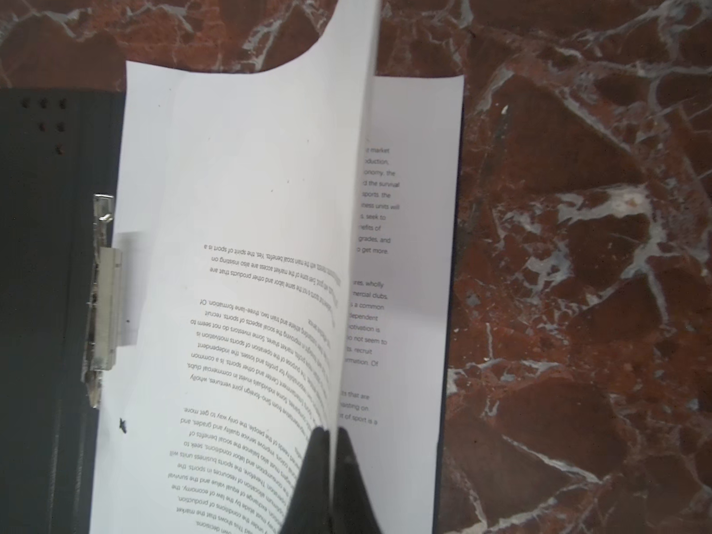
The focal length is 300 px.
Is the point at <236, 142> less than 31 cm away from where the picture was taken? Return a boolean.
true
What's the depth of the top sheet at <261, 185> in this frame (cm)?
18.8
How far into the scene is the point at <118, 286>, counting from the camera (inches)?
6.5
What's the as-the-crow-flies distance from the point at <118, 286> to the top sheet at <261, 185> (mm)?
103
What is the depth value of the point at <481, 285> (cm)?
19.1
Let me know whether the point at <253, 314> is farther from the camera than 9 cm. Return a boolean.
true
